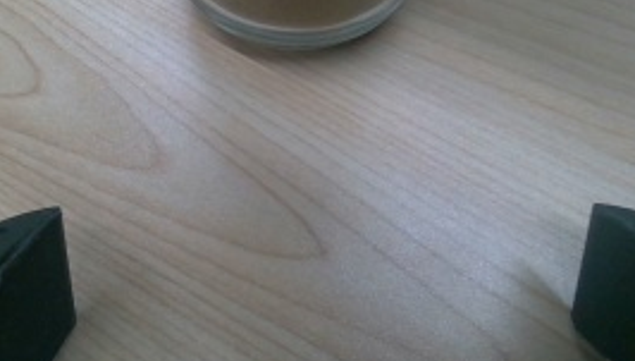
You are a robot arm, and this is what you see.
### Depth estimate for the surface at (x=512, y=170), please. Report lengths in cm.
8.4

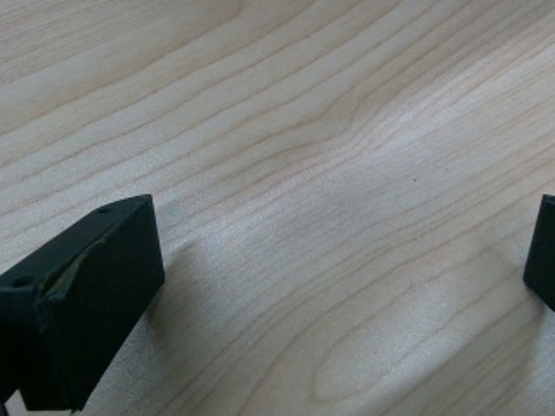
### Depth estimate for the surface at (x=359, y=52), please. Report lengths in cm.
16.7

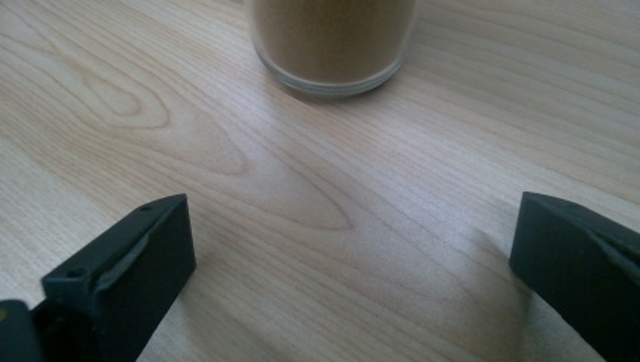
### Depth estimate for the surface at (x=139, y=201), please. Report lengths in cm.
7.8

